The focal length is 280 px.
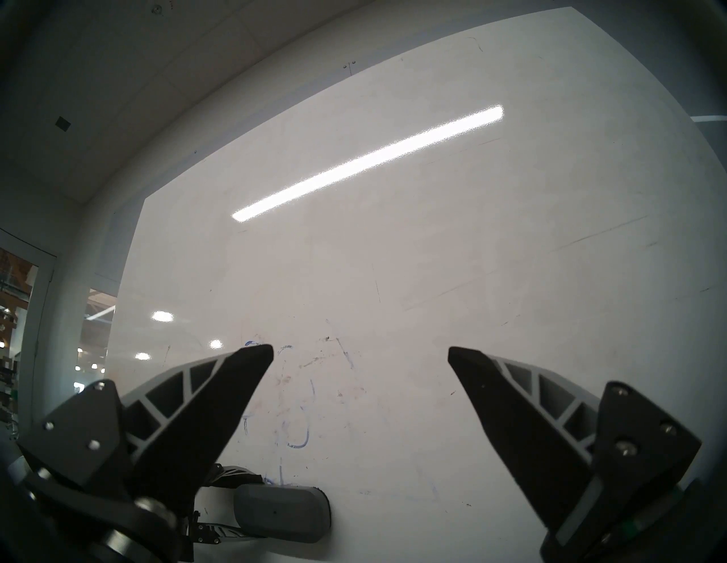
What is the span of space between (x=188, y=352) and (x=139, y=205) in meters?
1.74

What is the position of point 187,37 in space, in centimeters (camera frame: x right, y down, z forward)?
(-101.1, -139.2, 128.6)

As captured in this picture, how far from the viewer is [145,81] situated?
147.1 centimetres

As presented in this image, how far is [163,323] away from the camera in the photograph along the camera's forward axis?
1.639 feet

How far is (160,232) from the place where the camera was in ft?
2.06

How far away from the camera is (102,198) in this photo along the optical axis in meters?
2.15

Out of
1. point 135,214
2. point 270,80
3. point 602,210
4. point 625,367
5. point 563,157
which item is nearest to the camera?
point 625,367

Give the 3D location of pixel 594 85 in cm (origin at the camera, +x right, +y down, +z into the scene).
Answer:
(33.2, -26.8, 30.4)

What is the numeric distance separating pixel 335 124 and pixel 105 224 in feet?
7.71

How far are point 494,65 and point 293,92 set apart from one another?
1134 millimetres

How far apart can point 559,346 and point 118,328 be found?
2.736 feet

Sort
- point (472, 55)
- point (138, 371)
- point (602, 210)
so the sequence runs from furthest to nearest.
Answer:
point (138, 371)
point (472, 55)
point (602, 210)

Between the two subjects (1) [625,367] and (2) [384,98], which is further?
(2) [384,98]

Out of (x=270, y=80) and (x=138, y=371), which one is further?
(x=270, y=80)

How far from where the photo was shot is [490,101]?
14.47 inches

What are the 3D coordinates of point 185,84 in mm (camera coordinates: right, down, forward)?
(-1146, -1259, 1568)

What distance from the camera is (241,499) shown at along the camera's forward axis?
28.4cm

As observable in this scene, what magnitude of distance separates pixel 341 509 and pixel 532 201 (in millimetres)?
400

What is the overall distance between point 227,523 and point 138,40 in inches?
89.62

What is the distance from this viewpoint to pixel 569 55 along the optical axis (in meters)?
0.34

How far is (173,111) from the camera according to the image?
172.6cm

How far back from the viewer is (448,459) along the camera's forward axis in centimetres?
24.4

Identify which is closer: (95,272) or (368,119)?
(368,119)
